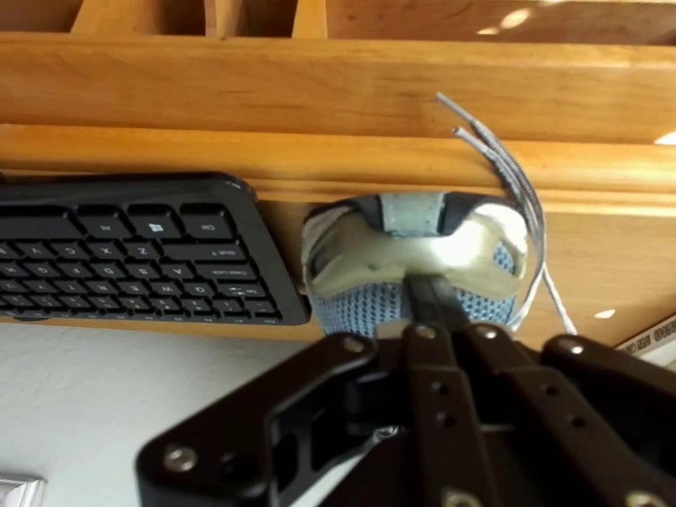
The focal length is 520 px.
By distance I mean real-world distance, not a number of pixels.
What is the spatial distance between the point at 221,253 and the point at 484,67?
14.4 centimetres

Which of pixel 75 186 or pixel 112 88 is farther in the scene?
pixel 112 88

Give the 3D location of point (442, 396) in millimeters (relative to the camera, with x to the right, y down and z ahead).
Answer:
(19, 26, 95)

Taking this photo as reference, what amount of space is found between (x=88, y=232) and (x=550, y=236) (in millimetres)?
219

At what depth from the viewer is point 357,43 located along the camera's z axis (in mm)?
235

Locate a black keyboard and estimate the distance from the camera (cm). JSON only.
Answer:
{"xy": [86, 260], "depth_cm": 26.3}

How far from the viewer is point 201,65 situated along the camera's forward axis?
235 millimetres

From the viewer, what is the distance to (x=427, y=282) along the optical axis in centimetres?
16.1

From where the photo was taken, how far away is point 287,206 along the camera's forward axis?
23.7cm

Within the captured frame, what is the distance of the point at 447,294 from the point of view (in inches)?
5.98

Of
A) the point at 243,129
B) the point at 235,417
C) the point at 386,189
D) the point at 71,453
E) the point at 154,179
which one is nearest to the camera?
the point at 235,417

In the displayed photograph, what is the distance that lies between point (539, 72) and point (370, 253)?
121 mm

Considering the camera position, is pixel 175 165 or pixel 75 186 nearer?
pixel 75 186

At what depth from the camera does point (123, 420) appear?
1.424 ft

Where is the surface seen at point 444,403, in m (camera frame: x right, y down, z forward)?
(0.019, 0.027, 0.093)

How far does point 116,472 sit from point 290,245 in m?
0.289

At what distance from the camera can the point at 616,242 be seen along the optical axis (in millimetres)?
252

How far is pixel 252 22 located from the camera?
457 millimetres
